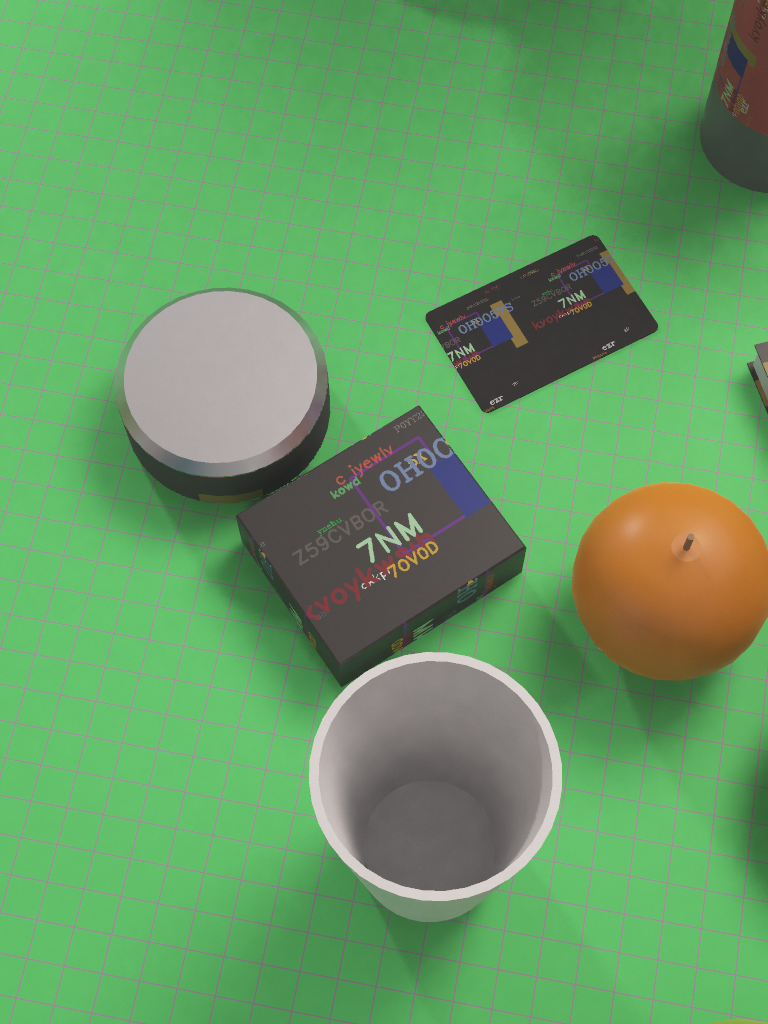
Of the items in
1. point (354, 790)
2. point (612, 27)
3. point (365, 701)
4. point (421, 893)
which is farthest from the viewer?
point (612, 27)

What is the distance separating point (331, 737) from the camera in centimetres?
52.3

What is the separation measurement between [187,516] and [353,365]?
0.315ft

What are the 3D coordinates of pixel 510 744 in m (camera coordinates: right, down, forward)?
(0.042, 0.078, 0.552)

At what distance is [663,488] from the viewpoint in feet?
1.999

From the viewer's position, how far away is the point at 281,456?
64.5 cm

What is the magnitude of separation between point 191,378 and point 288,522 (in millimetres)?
72

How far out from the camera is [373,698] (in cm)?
53.6

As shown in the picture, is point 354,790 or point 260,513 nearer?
point 354,790

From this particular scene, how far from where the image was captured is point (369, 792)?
60.0 centimetres

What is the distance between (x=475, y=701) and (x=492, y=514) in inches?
4.39

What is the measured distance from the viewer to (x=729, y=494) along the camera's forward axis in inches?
26.42

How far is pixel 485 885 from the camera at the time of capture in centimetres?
49.7

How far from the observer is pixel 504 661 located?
0.644 m

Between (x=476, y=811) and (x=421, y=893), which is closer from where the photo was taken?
(x=421, y=893)

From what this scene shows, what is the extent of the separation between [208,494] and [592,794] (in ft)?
0.627

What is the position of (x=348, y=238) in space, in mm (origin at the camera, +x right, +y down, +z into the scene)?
(-16, -120, 720)
